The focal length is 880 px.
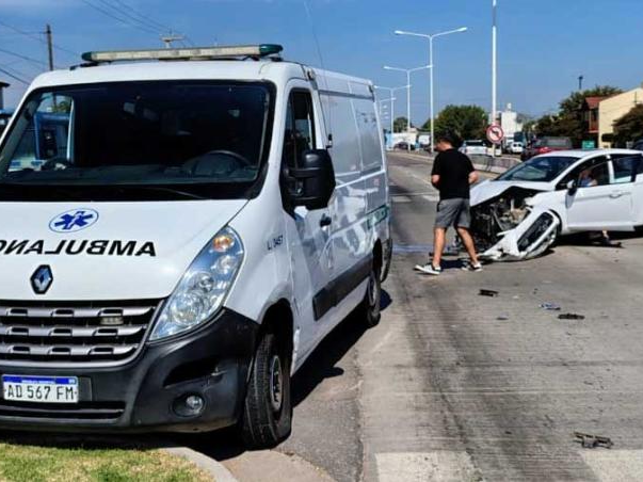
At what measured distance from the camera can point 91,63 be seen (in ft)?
21.4

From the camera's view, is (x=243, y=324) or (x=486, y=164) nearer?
(x=243, y=324)

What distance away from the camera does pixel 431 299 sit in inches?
409

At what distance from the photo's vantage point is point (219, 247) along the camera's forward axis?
4.56 m

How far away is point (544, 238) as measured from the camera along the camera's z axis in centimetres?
1352

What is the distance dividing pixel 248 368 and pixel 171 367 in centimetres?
49

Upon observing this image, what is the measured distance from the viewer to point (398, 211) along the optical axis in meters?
22.3

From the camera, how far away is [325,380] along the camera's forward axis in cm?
680

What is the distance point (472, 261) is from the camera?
41.1ft

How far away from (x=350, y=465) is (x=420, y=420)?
91cm

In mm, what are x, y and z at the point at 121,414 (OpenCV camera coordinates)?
(-995, 860, 4390)

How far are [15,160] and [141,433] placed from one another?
2079 mm

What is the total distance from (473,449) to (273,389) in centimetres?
124

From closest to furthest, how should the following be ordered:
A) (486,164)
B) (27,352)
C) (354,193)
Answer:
(27,352) → (354,193) → (486,164)

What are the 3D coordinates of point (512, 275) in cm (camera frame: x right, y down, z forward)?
(261, 47, 1207)

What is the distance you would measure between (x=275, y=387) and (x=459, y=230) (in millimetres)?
7317

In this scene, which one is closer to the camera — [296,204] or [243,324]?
[243,324]

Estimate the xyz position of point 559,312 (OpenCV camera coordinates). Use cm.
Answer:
(254, 77, 942)

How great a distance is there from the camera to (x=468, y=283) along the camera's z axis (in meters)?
11.5

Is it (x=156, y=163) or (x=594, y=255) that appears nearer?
(x=156, y=163)

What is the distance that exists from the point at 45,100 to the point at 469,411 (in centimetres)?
354

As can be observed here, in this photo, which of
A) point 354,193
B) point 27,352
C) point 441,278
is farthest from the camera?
point 441,278

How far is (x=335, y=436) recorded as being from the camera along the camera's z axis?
17.9 feet
